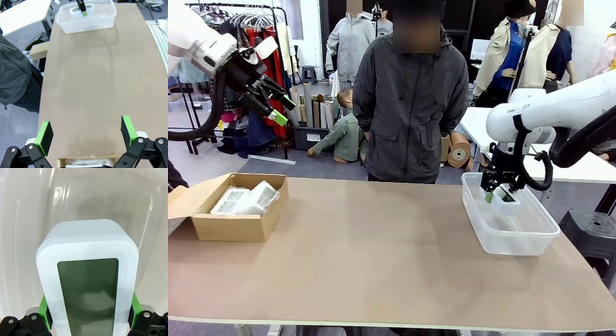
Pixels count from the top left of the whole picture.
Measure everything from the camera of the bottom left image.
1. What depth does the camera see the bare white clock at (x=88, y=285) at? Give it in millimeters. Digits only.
100
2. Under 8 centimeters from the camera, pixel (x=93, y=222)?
No
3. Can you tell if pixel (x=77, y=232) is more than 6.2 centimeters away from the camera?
Yes
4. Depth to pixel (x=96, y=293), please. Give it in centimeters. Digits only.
10.3
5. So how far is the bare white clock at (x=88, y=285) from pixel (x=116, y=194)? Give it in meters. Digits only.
0.138
